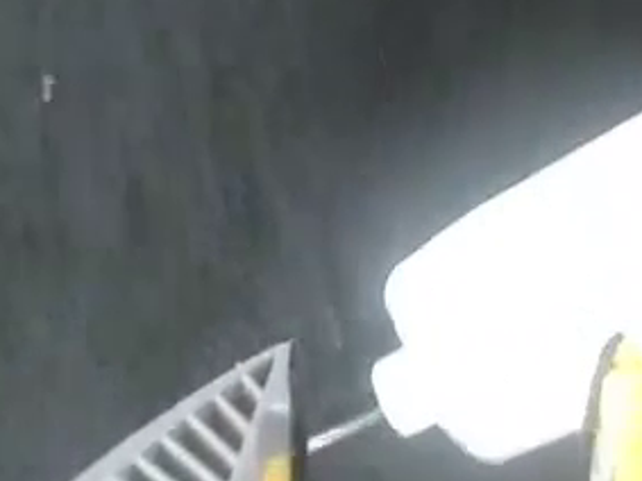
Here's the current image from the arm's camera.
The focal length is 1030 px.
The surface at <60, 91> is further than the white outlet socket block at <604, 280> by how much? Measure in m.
0.021

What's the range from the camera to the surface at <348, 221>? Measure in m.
0.157

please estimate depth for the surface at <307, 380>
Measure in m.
0.164

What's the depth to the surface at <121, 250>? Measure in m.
0.161

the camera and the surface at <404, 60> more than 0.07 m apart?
Yes

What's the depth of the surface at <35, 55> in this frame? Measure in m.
0.154

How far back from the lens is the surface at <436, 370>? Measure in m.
0.141

